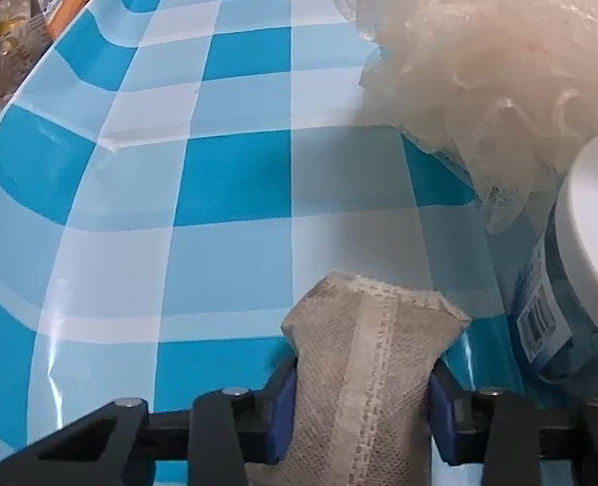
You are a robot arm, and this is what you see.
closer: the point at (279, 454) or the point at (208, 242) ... the point at (279, 454)
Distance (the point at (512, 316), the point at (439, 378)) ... 7.0 centimeters
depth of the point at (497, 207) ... 16.9 centimeters
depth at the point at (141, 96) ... 27.8 centimeters
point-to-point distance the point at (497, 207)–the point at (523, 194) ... 1.7 centimeters
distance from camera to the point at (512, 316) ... 17.0 centimeters
